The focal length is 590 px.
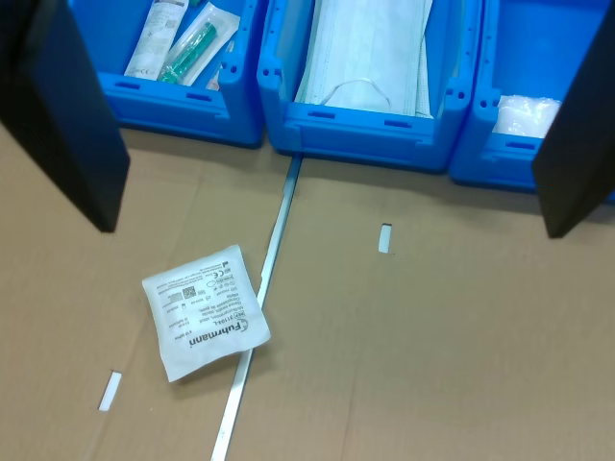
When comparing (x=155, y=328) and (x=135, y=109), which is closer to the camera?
(x=155, y=328)

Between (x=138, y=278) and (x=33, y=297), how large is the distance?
0.255 feet

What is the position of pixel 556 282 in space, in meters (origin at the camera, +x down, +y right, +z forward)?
(0.040, 0.185, 0.450)

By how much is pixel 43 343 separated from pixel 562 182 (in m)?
0.407

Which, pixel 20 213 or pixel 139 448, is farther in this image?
pixel 20 213

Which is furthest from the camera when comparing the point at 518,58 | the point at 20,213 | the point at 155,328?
the point at 518,58

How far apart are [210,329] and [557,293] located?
255mm

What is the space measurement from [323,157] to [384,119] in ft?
0.246

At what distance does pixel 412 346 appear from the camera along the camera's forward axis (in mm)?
424

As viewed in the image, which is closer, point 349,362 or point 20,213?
point 349,362

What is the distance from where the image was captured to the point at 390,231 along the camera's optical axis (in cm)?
47.5

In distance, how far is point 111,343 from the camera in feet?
1.403

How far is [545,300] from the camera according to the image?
0.442m

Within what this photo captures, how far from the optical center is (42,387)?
0.411 m

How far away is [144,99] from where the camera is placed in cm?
47.8

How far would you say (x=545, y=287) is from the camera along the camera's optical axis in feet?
1.467

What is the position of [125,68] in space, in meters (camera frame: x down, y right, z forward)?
(-0.146, -0.168, 0.544)

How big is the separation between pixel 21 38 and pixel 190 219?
0.405 meters

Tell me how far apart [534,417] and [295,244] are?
0.686 ft

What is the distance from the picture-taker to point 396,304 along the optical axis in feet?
1.446

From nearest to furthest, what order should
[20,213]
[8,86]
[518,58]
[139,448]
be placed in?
[8,86], [139,448], [20,213], [518,58]

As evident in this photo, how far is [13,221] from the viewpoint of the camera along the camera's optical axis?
0.485m

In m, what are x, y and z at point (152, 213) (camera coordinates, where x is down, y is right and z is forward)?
(-0.013, -0.129, 0.487)
